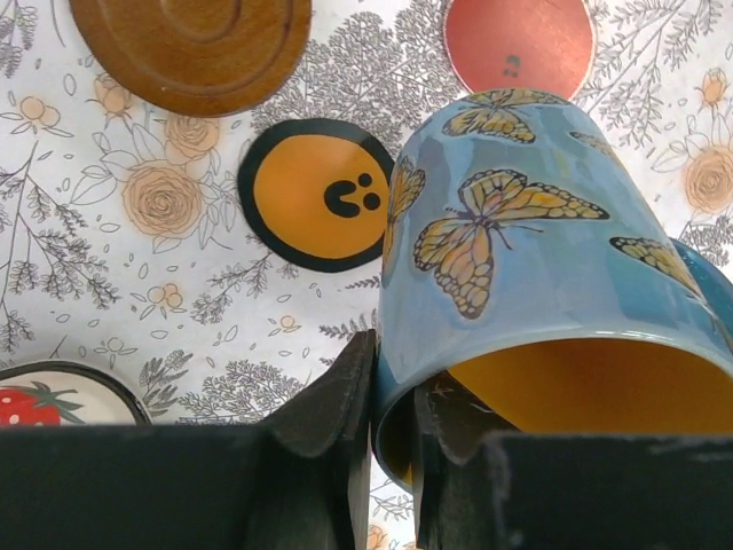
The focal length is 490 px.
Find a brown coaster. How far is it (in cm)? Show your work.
Position in the image: (205, 54)
Endpoints: (96, 58), (299, 58)
Size in the image = 299 - 96 = 203 px
True size ≈ 9.4 cm
Depth = focal length × true size / size in the image = 490 × 9.4 / 203 = 22.7 cm
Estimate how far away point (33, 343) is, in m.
0.263
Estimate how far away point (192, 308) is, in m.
0.273
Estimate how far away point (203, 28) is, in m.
0.236
